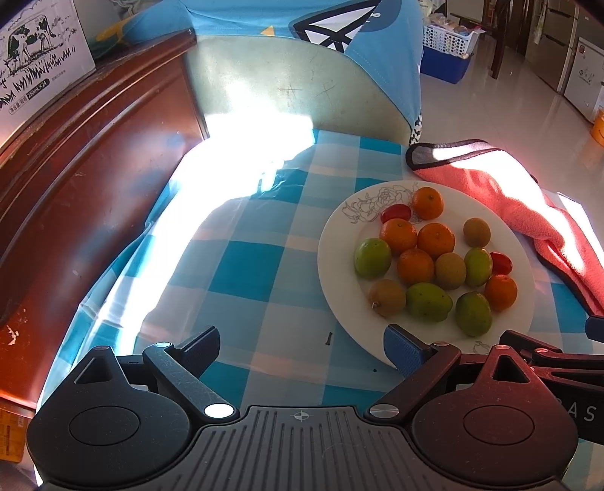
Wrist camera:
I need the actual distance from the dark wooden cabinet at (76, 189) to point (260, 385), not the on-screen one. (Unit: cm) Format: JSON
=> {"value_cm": 24.0}
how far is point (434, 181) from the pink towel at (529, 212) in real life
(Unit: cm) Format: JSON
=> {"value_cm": 11.8}
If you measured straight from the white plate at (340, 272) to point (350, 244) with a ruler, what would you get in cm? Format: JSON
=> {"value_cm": 3.1}
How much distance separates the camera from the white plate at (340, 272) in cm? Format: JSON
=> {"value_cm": 22.3}
